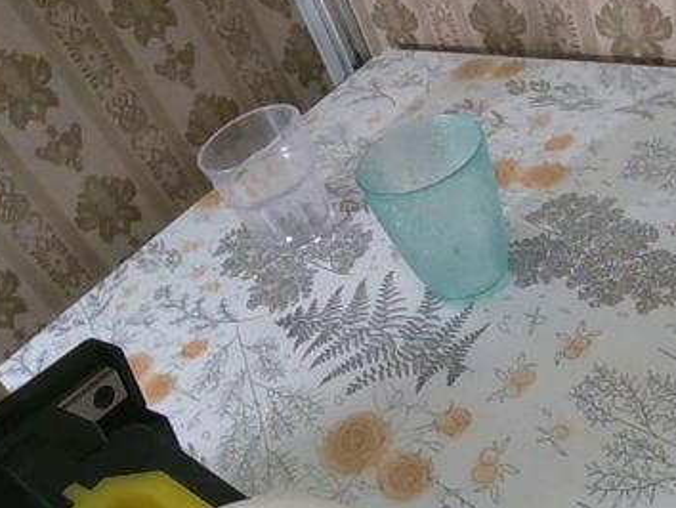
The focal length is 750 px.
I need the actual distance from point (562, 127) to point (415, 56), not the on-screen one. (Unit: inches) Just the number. 10
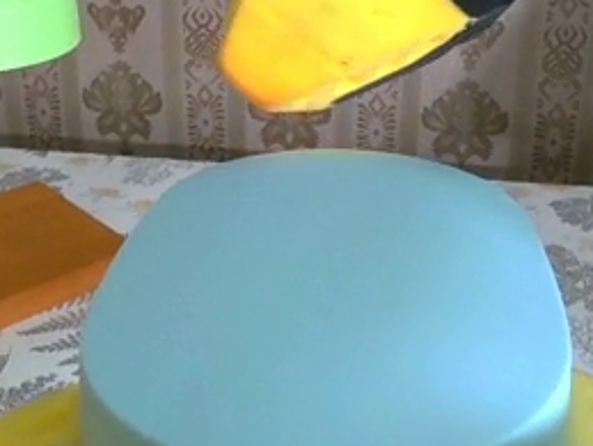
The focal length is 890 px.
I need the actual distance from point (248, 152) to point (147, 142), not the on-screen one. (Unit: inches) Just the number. 3
